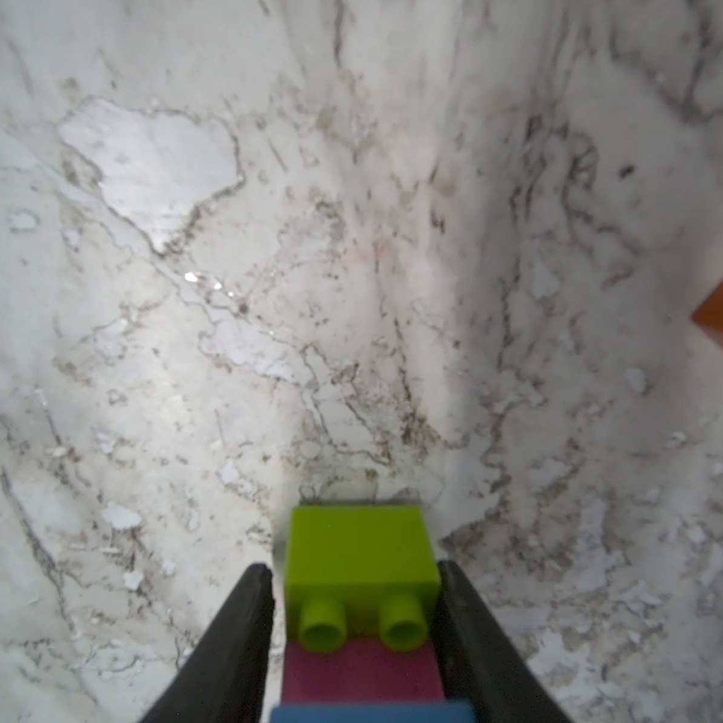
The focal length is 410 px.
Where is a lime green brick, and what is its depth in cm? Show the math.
Location: (360, 561)
Edges: (285, 579), (439, 578)
Size in pixels = √((439 - 285)² + (579 - 578)²) = 154 px
True size ≈ 3.1 cm
Distance = focal length · true size / size in pixels = 410 · 3.1 / 154 = 8.3 cm
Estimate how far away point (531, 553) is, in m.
0.11
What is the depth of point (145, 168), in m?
0.07
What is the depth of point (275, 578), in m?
0.11
